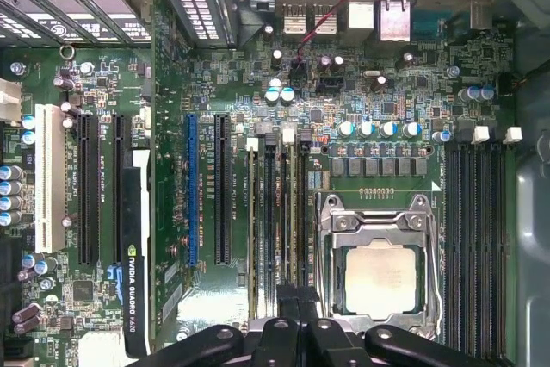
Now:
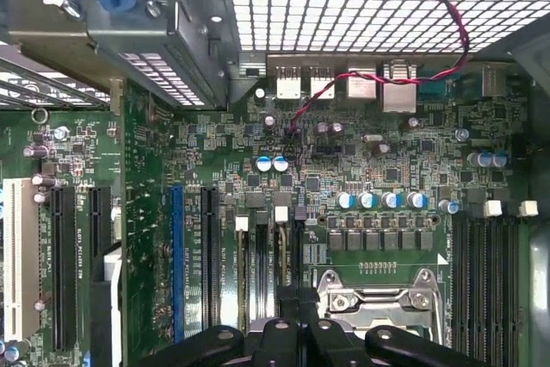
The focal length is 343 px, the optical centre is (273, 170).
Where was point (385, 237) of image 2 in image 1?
[383, 164]
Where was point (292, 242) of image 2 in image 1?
[297, 167]
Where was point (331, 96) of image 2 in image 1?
[333, 31]
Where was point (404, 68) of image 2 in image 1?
[399, 1]
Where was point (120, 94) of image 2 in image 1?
[149, 3]
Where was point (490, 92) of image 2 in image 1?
[477, 25]
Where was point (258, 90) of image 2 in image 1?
[267, 28]
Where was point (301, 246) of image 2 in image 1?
[306, 172]
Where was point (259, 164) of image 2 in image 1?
[268, 94]
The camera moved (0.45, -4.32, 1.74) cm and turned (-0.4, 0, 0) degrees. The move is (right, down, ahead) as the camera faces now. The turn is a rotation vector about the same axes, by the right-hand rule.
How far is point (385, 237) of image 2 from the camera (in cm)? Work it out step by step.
In image 1: (383, 164)
Lens distortion: small
Corrected for the turn = (383, 164) rotated by (0.4, 0, 0) degrees = (383, 162)
Disparity in y = 162 − 237 = -75 px
Pixels from centre = 162 − 170 = -8 px
Depth = (focal length × move down − pixels from centre × move ahead) ÷ disparity = (343 × (-4.32) − (-8) × 1.74) ÷ (-75) = (-1481.76 − (-13.92)) ÷ (-75) = -1467.84 ÷ (-75) = 19.6 cm
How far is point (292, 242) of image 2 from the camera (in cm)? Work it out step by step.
In image 1: (297, 167)
Lens distortion: small
Corrected for the turn = (297, 167) rotated by (0.4, 0, 0) degrees = (297, 165)
Disparity in y = 165 − 242 = -77 px
Pixels from centre = 165 − 170 = -5 px
Depth = (focal length × move down − pixels from centre × move ahead) ÷ disparity = (343 × (-4.32) − (-5) × 1.74) ÷ (-77) = (-1481.76 − (-8.7)) ÷ (-77) = -1473.06 ÷ (-77) = 19.1 cm
